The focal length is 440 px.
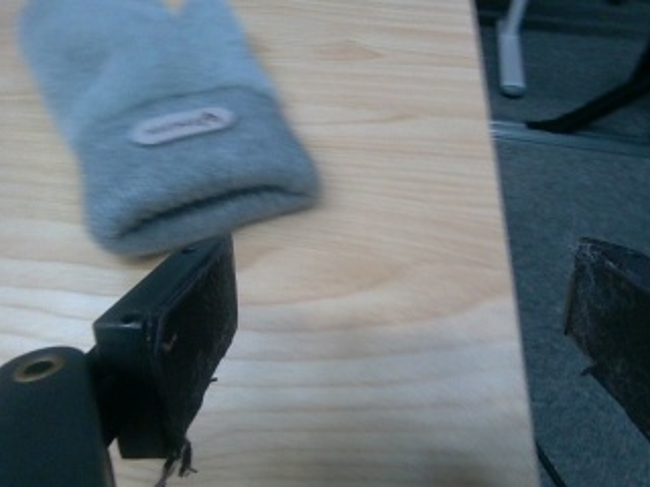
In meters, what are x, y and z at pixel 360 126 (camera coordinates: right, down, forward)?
(0.019, -0.060, 0.225)

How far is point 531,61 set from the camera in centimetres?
153.0

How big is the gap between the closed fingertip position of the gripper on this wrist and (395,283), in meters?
0.05

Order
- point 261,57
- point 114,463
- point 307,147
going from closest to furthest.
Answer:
point 114,463 → point 307,147 → point 261,57

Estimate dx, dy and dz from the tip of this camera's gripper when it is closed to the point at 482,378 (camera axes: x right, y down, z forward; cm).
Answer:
(3.4, 3.7, 2.8)

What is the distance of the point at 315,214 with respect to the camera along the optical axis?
0.19m

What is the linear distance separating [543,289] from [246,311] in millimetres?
986

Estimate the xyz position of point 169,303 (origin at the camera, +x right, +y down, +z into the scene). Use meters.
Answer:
(-0.024, 0.009, 0.071)

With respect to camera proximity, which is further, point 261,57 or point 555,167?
point 555,167

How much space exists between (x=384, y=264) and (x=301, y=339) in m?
0.04

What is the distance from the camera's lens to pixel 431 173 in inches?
7.91

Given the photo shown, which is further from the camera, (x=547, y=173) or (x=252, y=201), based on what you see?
(x=547, y=173)

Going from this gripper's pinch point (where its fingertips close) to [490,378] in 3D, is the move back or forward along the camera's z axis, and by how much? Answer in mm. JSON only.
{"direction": "forward", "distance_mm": 28}

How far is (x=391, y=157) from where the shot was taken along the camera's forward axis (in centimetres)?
20.9

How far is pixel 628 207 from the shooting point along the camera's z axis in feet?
3.67

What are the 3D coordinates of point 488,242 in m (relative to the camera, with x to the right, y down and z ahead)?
(0.066, 0.000, 0.175)

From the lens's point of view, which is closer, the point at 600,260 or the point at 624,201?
the point at 600,260

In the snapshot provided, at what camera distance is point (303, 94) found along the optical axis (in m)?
0.24

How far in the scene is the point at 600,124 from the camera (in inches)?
52.74

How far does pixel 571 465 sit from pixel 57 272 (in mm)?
897

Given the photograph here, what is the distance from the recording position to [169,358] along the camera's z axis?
0.230 feet

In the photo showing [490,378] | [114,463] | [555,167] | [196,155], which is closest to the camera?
[114,463]

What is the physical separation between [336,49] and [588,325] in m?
0.24

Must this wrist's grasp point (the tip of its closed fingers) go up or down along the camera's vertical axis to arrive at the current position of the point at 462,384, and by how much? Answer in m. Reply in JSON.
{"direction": "down", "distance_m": 0.039}

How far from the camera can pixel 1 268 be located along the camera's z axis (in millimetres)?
173

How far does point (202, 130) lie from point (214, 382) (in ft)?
0.30

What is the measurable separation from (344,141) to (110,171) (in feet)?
0.35
